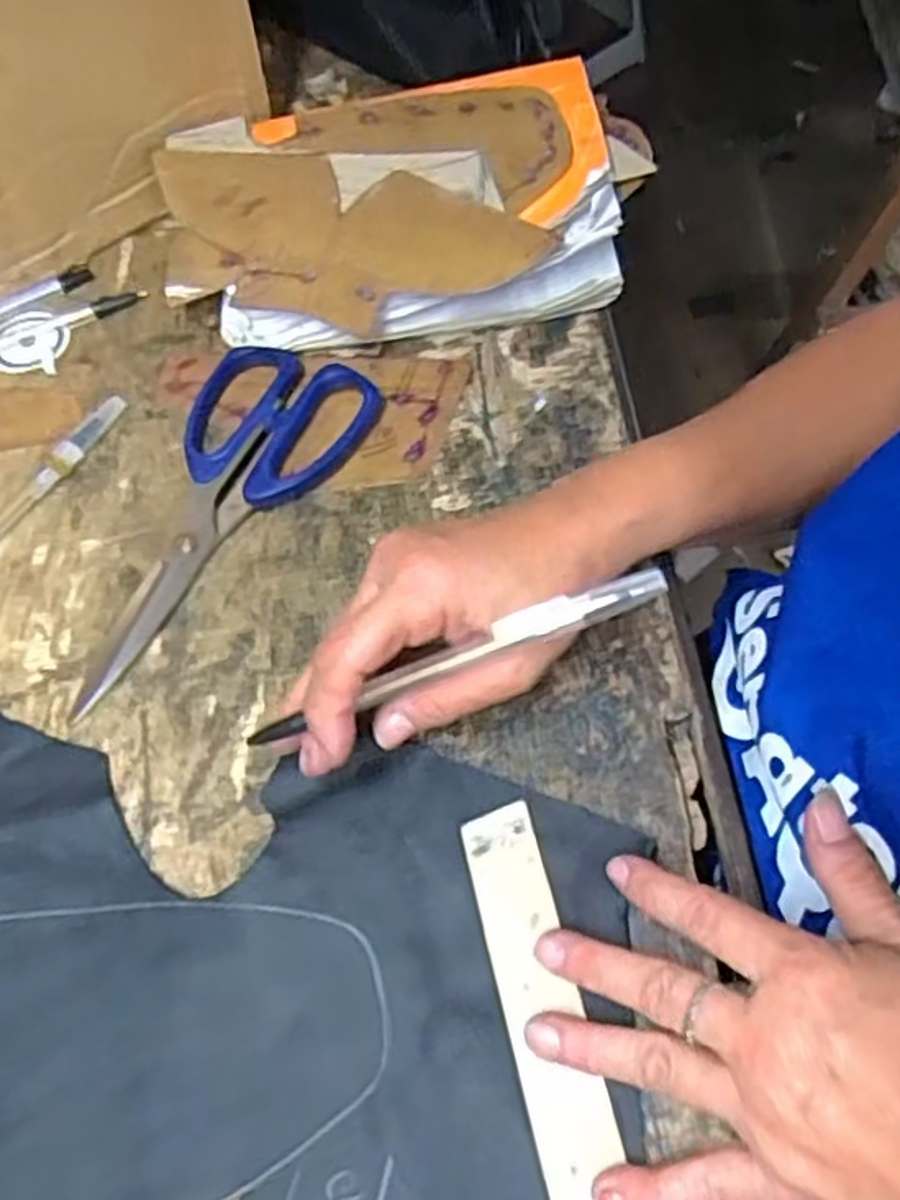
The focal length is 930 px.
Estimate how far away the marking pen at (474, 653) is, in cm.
31.4
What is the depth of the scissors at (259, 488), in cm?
40.8
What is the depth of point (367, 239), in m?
0.45
